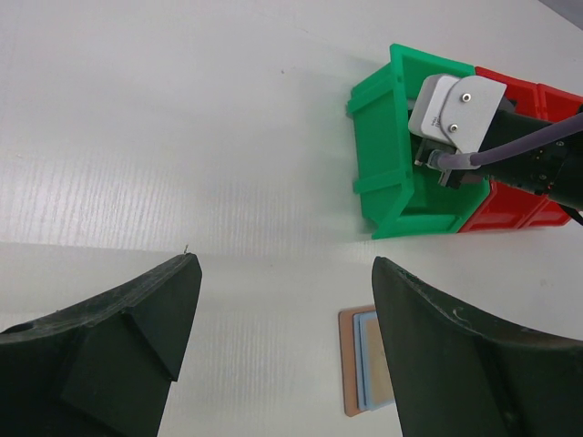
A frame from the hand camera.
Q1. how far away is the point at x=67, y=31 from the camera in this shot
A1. 0.276 m

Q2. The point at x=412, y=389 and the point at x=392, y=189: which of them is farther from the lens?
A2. the point at x=392, y=189

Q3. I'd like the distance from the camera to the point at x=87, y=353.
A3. 0.071 m

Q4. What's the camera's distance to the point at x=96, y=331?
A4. 0.074 m

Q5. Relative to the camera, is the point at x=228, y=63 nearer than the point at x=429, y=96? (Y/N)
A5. N

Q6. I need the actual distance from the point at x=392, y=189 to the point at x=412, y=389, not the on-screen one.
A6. 0.252 m

